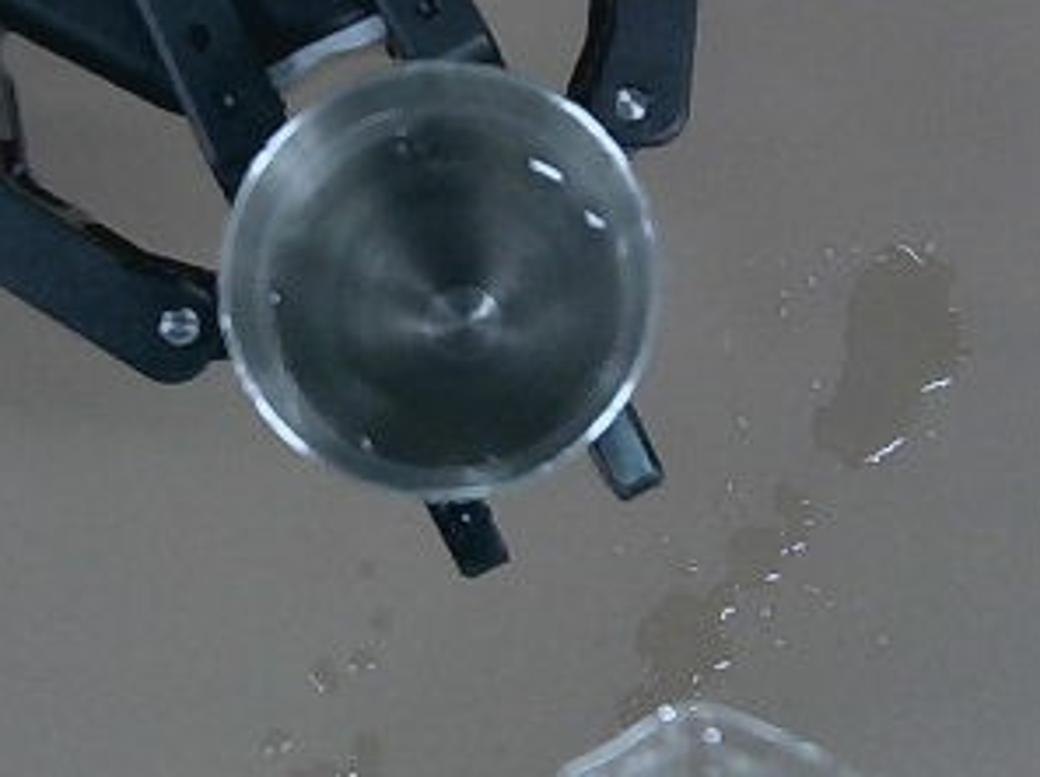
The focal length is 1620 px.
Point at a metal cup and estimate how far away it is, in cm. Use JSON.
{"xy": [435, 246], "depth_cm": 18.3}
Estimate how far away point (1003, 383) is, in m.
0.434
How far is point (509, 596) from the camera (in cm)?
42.1
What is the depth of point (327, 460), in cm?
17.2
